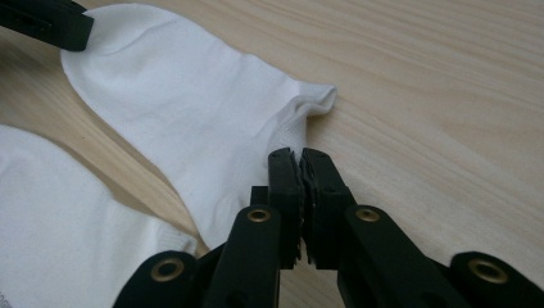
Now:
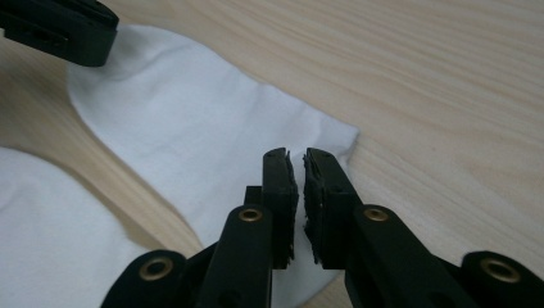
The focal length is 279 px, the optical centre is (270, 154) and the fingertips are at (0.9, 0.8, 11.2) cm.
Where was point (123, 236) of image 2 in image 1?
[109, 198]
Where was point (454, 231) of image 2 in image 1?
[428, 184]
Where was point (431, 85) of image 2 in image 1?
[408, 50]
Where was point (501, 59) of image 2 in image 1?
[477, 23]
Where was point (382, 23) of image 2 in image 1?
out of view
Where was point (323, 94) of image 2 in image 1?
[303, 63]
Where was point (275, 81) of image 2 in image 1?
[257, 52]
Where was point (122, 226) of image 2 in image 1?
[108, 189]
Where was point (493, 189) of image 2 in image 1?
[466, 143]
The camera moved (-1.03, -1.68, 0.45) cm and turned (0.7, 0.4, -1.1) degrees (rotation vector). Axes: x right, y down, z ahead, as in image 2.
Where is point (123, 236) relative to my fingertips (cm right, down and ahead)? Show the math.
In image 1: (109, 198)
Lens distortion: small
With the camera's turn undone = (109, 198) rotated by (-0.7, -0.4, 1.1) degrees = (105, 199)
Parallax in y = 199 − 236 = -37 px
Pixels from centre = 199 − 154 = 45 px
Depth = (focal length × move down − pixels from centre × move ahead) ÷ parallax = (279 × (-1.68) − 45 × 0.45) ÷ (-37) = (-468.72 − 20.25) ÷ (-37) = -488.97 ÷ (-37) = 13.2 cm
Right of the camera = (x − centre x) × depth ÷ focal length = (123 − 270) × 13.2 ÷ 279 = -7.0 cm
Down from the camera = (y − centre y) × depth ÷ focal length = (236 − 154) × 13.2 ÷ 279 = 3.9 cm
From the fingertips = (right, down, depth) − fingertips = (-7.0, 3.9, 13.2) − (0.9, 0.8, 11.2) = (-7.9, 3.1, 2.0) cm
Would closing now pinch that exact spot? no
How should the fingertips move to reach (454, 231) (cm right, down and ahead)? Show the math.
In image 1: (428, 184)
Lens distortion: small
With the camera's turn undone = (428, 184) rotated by (-0.7, -0.4, 1.1) degrees = (425, 190)
Parallax in y = 190 − 231 = -41 px
Pixels from centre = 190 − 154 = 36 px
Depth = (focal length × move down − pixels from centre × move ahead) ÷ parallax = (279 × (-1.68) − 36 × 0.45) ÷ (-41) = (-468.72 − 16.2) ÷ (-41) = -484.92 ÷ (-41) = 11.8 cm
Right of the camera = (x − centre x) × depth ÷ focal length = (454 − 270) × 11.8 ÷ 279 = 7.8 cm
Down from the camera = (y − centre y) × depth ÷ focal length = (231 − 154) × 11.8 ÷ 279 = 3.3 cm
From the fingertips = (right, down, depth) − fingertips = (7.8, 3.3, 11.8) − (0.9, 0.8, 11.2) = (6.9, 2.5, 0.6) cm
Would closing now pinch that exact spot? no
